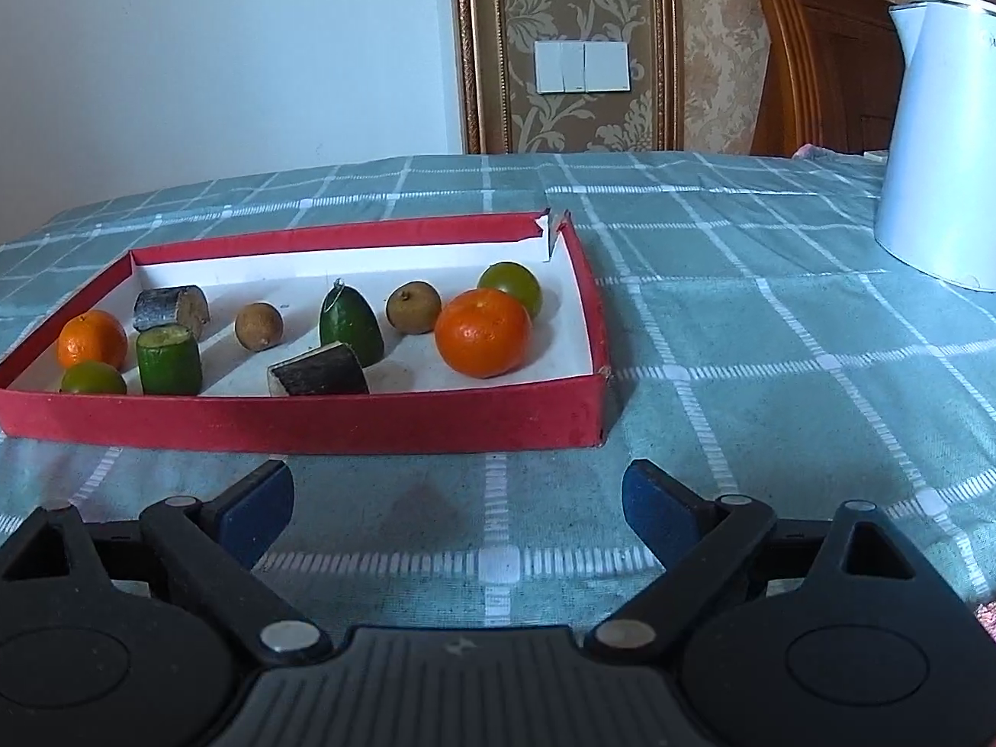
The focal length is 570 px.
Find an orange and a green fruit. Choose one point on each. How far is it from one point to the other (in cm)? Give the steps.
Orange: pixel (483, 330), depth ≈ 25.3 cm
Green fruit: pixel (348, 320), depth ≈ 27.4 cm
Offset in the image plane ≈ 6.5 cm
Depth offset = 27.4 − 25.3 = 2.1 cm
Straight-line distance = √(offset in the image plane² + depth offset²) = √(6.5² + 2.1²) = 6.8 cm
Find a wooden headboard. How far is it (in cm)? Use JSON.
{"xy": [835, 69], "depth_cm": 90.7}
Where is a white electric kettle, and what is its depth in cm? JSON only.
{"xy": [932, 182], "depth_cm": 32.1}
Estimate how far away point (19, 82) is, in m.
0.712
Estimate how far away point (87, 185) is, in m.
0.834
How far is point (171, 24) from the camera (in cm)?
75.6
